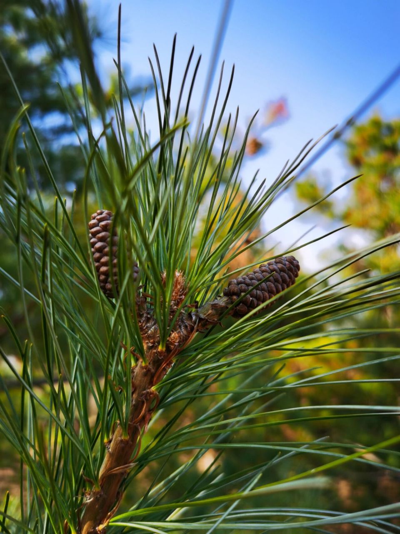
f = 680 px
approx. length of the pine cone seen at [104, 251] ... 30 millimeters
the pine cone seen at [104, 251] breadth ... 15 millimeters
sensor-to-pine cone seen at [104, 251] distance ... 225 millimeters
